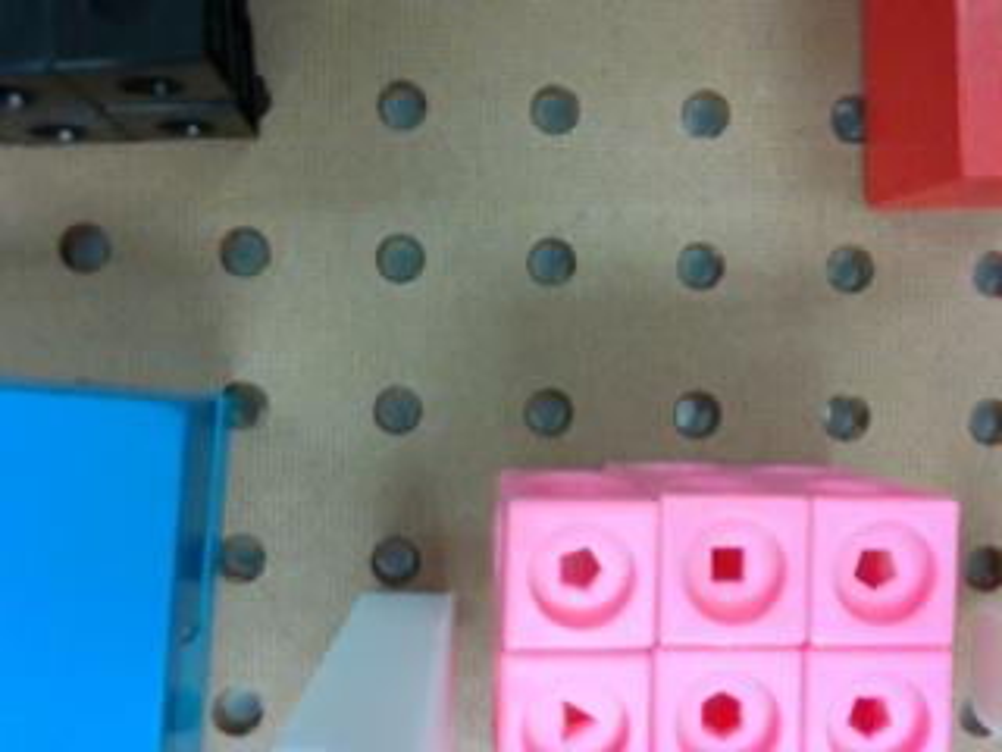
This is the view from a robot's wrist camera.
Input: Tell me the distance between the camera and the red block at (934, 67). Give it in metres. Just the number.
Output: 0.141
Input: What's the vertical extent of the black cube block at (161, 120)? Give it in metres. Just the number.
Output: 0.017
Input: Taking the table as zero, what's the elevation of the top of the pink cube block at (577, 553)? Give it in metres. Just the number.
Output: 0.041
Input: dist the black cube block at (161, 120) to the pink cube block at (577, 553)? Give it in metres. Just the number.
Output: 0.089
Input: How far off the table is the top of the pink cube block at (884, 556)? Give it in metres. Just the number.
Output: 0.040
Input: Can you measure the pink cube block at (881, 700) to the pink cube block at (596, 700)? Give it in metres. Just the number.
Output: 0.039
